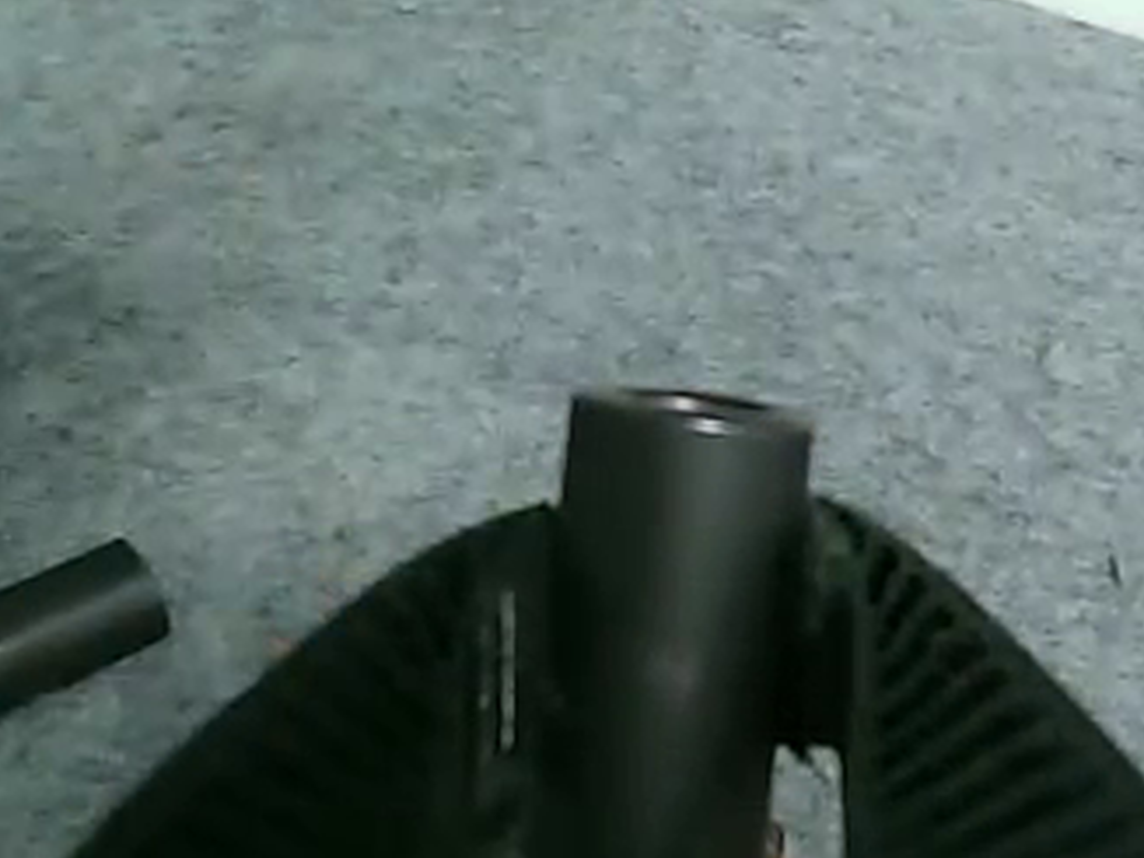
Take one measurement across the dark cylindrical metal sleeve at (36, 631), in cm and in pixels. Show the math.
Actual span ~ 1.6 cm
Endpoints: (15, 586), (61, 685)
Span in pixels = sqrt((61 - 15)**2 + (685 - 586)**2) = 109 px
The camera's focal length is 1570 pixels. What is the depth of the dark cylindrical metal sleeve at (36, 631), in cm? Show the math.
Distance from the camera = focal length * actual span / span in pixels = 1570 * 1.6 / 109 = 23.0 cm
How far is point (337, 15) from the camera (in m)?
0.413
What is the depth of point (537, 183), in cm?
36.3
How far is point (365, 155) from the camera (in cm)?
36.4
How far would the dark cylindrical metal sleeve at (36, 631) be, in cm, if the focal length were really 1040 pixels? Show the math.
Distance from the camera = focal length * actual span / span in pixels = 1040 * 1.6 / 109 = 15.3 cm
